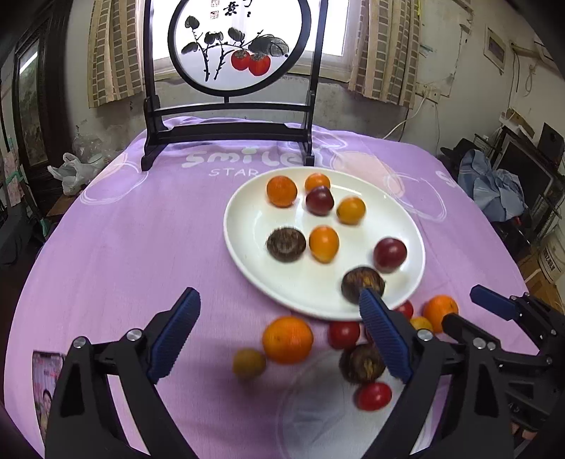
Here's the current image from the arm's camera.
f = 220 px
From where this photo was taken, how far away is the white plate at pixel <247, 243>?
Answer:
24.8 cm
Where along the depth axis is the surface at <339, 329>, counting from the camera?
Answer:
17.2 cm
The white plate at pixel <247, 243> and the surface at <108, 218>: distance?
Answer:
23.4 cm
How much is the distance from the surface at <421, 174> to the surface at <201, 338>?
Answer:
54.0 cm
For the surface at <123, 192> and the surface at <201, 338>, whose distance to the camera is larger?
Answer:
the surface at <123, 192>
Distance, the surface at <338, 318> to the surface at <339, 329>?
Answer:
1.5 cm
